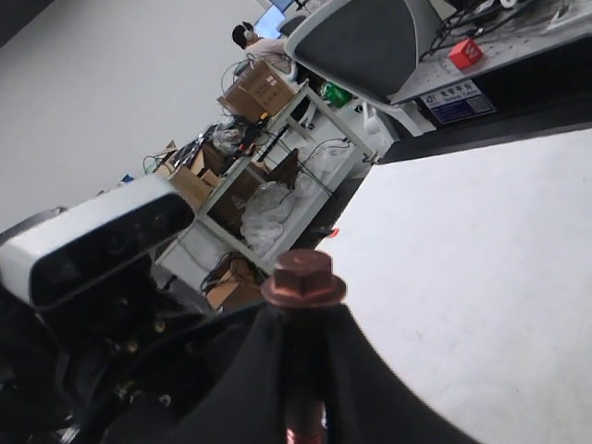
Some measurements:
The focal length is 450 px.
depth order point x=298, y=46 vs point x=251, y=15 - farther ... point x=251, y=15
